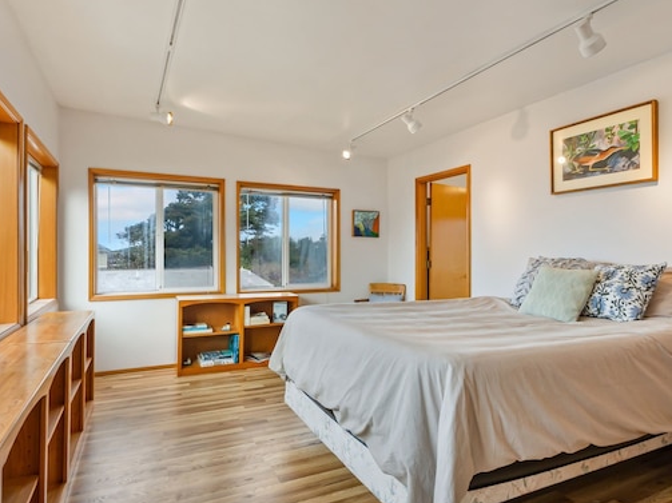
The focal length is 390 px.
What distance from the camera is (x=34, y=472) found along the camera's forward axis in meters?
1.50

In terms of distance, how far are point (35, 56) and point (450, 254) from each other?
170 inches

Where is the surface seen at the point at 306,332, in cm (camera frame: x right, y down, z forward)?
(-19, 54, 260)

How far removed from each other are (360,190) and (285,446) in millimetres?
3444

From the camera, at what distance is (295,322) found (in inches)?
111

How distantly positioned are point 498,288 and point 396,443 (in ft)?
8.45

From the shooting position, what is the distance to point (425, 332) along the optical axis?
6.81 feet

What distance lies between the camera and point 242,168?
4.46 meters

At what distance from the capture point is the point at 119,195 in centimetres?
403

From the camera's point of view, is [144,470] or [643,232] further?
[643,232]

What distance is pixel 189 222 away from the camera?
4.30 meters

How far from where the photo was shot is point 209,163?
430 centimetres

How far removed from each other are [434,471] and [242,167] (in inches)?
149

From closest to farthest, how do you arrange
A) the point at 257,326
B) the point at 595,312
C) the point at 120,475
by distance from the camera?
1. the point at 120,475
2. the point at 595,312
3. the point at 257,326

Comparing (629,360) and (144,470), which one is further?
(144,470)

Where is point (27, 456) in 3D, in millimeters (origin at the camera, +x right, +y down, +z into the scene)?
(-1181, 788, 1509)

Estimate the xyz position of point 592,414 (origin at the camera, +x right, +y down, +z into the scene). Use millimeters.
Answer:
(1094, 695, 1653)

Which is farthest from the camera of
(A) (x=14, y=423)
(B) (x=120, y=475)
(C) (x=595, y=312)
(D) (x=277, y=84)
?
(D) (x=277, y=84)

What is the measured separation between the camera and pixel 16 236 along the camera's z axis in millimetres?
2340

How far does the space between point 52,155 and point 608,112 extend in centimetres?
439

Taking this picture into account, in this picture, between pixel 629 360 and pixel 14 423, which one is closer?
pixel 14 423

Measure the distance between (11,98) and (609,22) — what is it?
339cm

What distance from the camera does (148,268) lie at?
4.14 m
